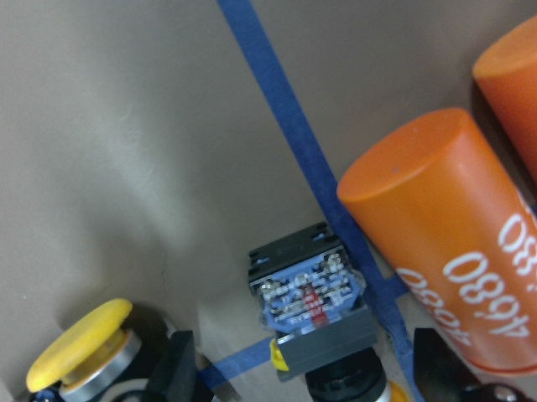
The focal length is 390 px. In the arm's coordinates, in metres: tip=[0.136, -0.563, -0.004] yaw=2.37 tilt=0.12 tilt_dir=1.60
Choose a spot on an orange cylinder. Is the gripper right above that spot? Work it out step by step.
Orange cylinder: at (431, 194)
Where the gripper would land: (300, 341)
Gap right in the image ≈ 0.030 m
Gap up in the image ≈ 0.068 m
Image right, in the arm's axes = (cos(yaw), sin(yaw)) = (cos(2.37), sin(2.37)) = (-0.717, 0.697)
Image up, in the arm's axes = (-sin(yaw), cos(yaw)) = (-0.697, -0.717)
Move = gap right * image right + gap up * image up = 0.030 * (-0.717, 0.697) + 0.068 * (-0.697, -0.717) = (-0.069, -0.028) m
Target = tip + move = (0.136, -0.563) + (-0.069, -0.028) = (0.067, -0.591) m
Length of the move = sqrt((-0.069)^2 + (-0.028)^2) = 0.074 m
Lined up (within 0.02 m)? 0.074 >= 0.02, so no
